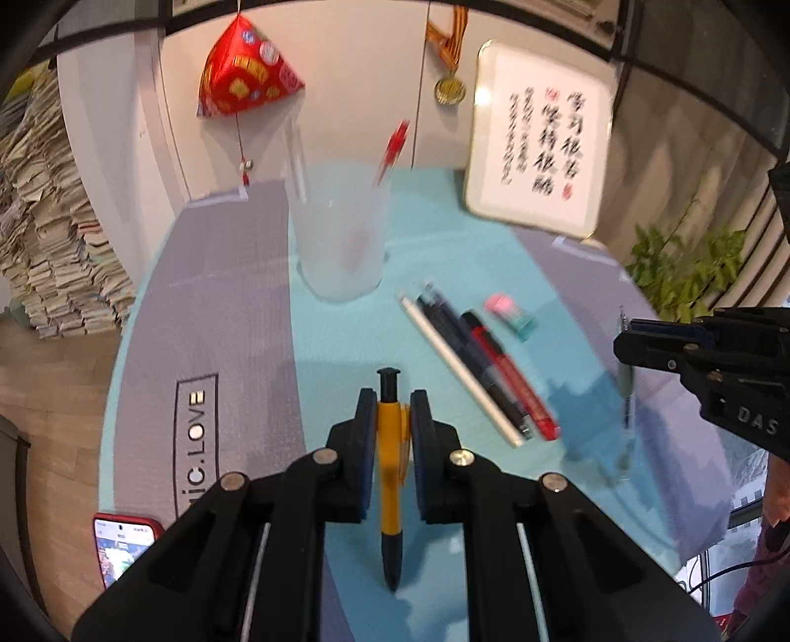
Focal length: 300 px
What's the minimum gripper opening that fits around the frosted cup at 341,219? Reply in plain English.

Something like 6.8cm.

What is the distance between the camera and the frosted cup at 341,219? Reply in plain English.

18.6cm.

